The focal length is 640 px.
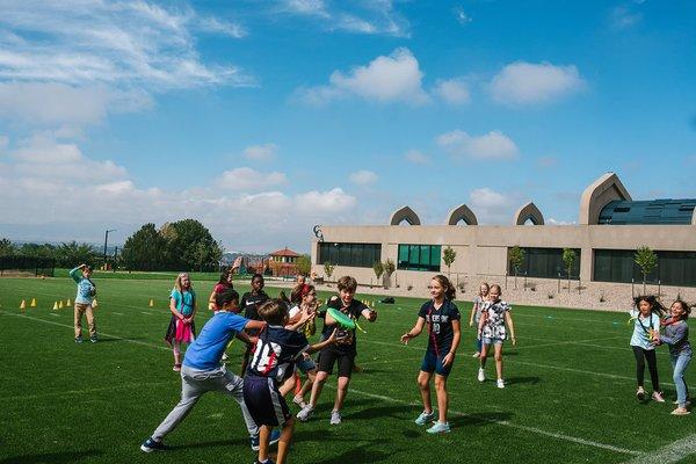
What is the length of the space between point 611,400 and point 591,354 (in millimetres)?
6293

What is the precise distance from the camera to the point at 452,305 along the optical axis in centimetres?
820

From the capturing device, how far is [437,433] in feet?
26.1

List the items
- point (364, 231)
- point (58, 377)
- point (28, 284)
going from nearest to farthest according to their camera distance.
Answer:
point (58, 377) < point (28, 284) < point (364, 231)

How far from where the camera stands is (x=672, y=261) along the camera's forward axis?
48.2 m

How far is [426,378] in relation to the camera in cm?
812

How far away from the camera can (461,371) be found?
41.9 ft

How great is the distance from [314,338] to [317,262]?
2329 inches

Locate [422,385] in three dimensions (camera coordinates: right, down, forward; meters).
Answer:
(0.96, 1.96, 8.17)

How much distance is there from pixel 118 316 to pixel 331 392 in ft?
48.6

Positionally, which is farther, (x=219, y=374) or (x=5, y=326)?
(x=5, y=326)

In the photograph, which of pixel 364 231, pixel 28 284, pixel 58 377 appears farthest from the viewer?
pixel 364 231

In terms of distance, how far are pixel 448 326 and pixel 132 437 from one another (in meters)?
3.97

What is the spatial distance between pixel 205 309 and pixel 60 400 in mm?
18851

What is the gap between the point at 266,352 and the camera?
5820 millimetres

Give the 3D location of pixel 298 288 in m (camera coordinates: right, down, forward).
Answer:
(-0.75, 0.86, 9.76)

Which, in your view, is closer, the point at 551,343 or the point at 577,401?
the point at 577,401

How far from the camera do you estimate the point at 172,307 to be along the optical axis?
1170 cm

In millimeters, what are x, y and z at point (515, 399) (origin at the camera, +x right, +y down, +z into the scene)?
(2669, 2669, 10188)

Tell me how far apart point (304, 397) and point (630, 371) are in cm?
774

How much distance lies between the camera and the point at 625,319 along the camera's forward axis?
3023cm

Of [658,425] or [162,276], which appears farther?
[162,276]

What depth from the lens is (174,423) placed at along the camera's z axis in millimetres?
6820
